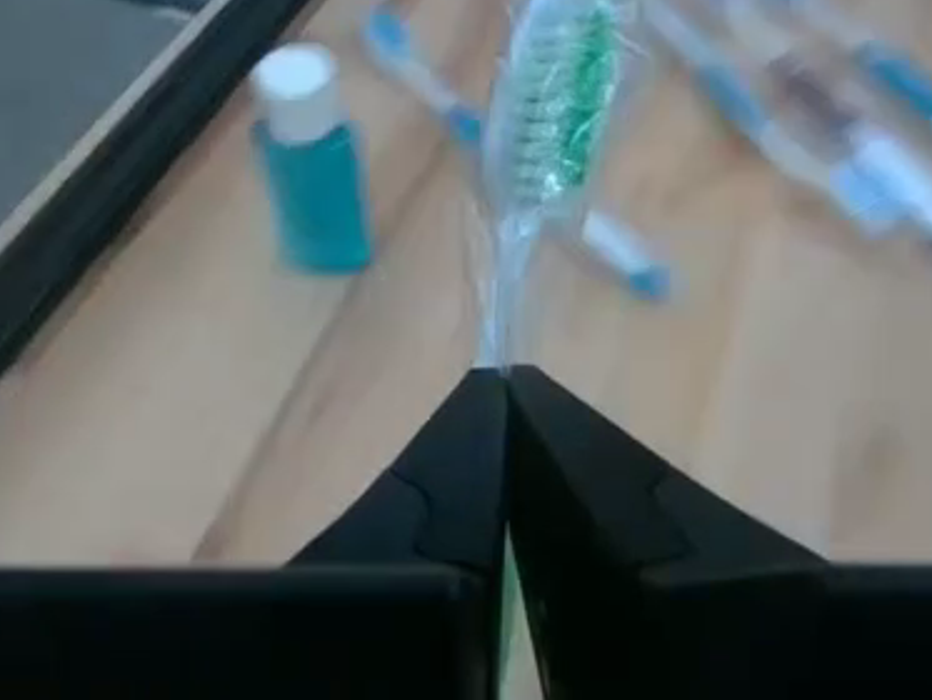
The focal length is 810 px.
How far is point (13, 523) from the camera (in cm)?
24.9
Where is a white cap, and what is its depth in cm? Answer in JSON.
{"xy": [298, 93], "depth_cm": 23.5}
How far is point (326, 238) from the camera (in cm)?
28.6
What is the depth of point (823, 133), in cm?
33.7
